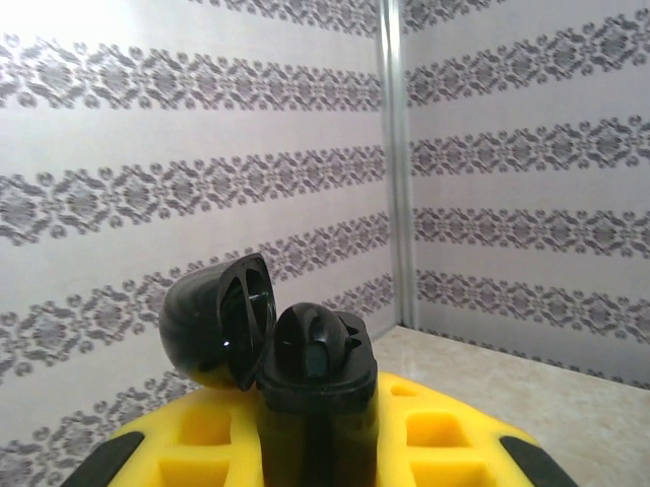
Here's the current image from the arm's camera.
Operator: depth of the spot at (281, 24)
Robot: Roughly 61.1cm.
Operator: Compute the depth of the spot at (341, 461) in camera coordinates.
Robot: Roughly 6.2cm.
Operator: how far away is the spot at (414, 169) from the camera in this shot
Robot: Roughly 80.7cm.
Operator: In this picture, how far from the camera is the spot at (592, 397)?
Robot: Roughly 54.4cm.
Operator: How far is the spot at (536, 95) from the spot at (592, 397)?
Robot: Roughly 45.4cm.
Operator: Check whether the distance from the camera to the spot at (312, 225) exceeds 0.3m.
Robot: Yep.
